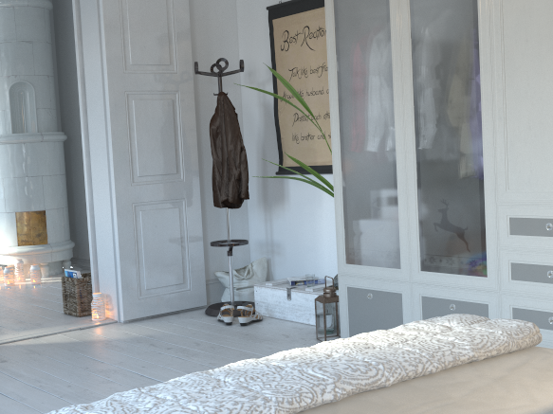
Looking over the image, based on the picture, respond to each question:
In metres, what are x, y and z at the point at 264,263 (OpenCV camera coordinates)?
(-0.09, 0.40, 5.88)

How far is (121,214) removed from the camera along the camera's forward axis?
5296mm

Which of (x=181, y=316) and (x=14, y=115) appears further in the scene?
(x=14, y=115)

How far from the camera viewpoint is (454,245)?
19.3 ft

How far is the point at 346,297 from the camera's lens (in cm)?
436

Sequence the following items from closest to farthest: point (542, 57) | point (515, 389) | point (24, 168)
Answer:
1. point (515, 389)
2. point (542, 57)
3. point (24, 168)

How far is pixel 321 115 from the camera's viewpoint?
540 cm

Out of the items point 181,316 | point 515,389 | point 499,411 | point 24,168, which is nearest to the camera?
point 499,411

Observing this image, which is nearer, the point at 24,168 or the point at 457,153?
the point at 457,153

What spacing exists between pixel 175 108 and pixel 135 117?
1.09 feet

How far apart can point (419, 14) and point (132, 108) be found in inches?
95.1

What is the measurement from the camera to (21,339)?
16.3 feet

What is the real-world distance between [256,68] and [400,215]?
222cm

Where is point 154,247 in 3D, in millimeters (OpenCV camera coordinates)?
(-801, 267, 5458)

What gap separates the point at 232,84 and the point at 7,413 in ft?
10.3

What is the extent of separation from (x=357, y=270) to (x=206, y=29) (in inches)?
92.6

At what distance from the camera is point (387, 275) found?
414 centimetres

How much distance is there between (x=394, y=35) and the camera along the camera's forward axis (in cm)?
398

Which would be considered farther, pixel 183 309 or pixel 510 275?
pixel 183 309

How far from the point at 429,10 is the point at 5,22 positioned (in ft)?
12.3

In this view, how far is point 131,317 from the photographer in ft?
17.6

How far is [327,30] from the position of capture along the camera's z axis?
4.30m

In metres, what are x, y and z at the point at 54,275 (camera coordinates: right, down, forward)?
(-2.09, 0.64, 7.77)
